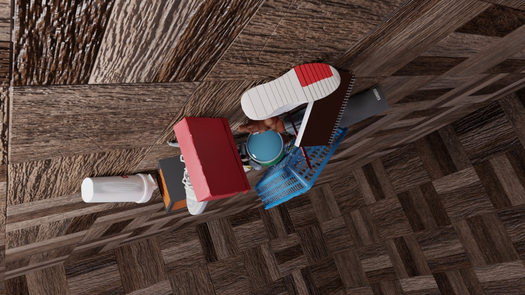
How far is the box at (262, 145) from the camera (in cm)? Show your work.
Opposite edges: (240, 150), (290, 142)
Real size across the line of sight ≈ 17.5 cm
Apparent size = √((290 - 240)² + (150 - 142)²) = 51 px
Focal length ≈ 380 px
Distance = focal length · real size / apparent size = 380 · 17.5 / 51 = 130.4 cm
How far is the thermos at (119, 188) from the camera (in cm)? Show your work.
Opposite edges: (81, 188), (157, 188)
Real size across the line of sight ≈ 23.5 cm
Apparent size = 157 - 81 = 76 px
Distance = focal length · real size / apparent size = 380 · 23.5 / 76 = 117.5 cm
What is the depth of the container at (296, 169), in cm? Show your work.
Opposite edges: (261, 201), (348, 129)
Real size across the line of sight ≈ 37.0 cm
Apparent size = √((348 - 261)² + (201 - 129)²) = 113 px
Distance = focal length · real size / apparent size = 380 · 37.0 / 113 = 124.4 cm
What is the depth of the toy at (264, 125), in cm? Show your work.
Opposite edges: (238, 126), (283, 125)
Real size across the line of sight ≈ 13.3 cm
Apparent size = √((283 - 238)² + (126 - 125)²) = 45 px
Distance = focal length · real size / apparent size = 380 · 13.3 / 45 = 112.3 cm
